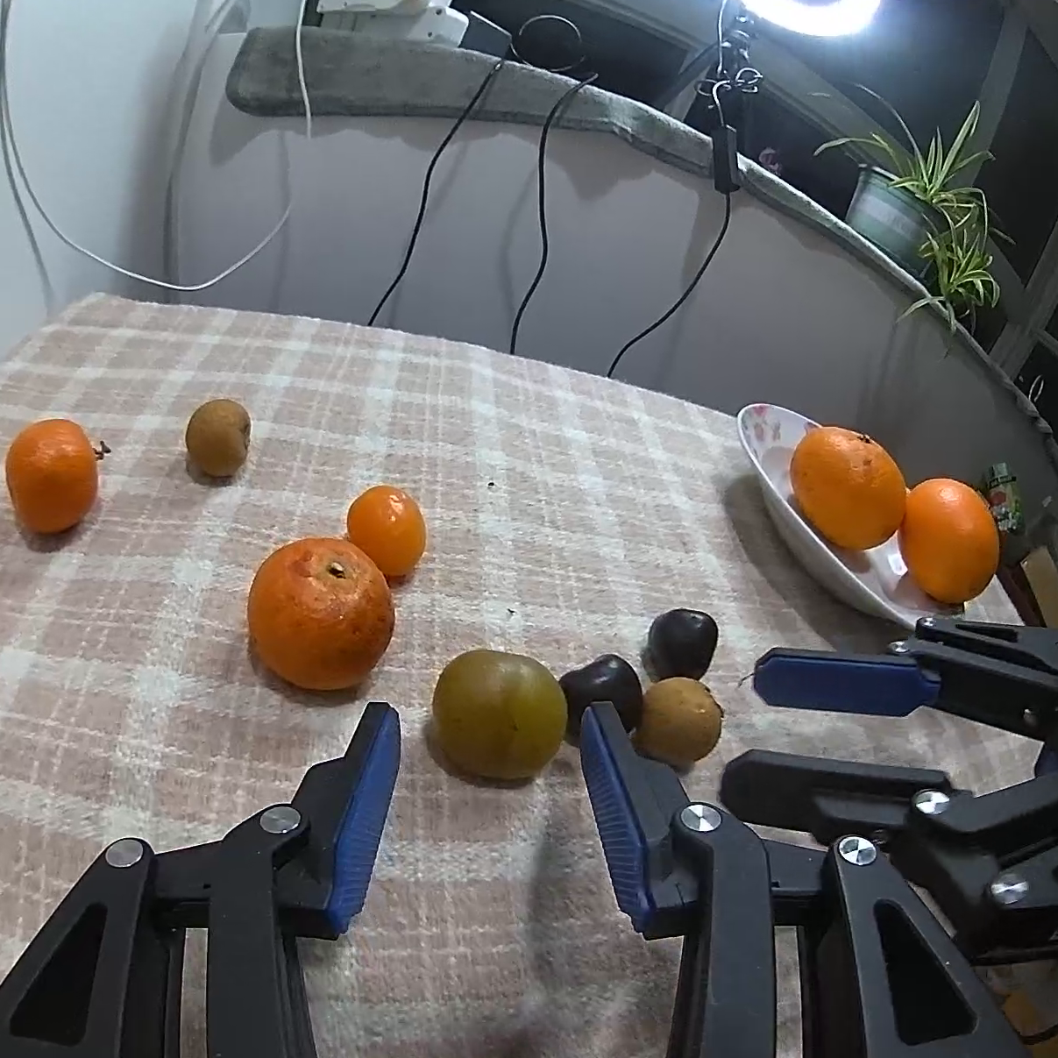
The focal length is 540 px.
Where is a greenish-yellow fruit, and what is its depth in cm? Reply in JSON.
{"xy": [499, 713], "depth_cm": 11.7}
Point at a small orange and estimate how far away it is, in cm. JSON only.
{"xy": [386, 530], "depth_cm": 15.8}
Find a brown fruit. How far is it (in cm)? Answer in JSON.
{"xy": [219, 436], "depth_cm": 16.0}
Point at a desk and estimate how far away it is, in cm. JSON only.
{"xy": [62, 784], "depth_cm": 9.0}
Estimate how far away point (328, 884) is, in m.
0.068
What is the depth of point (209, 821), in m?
0.100
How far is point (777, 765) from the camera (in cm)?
9.8
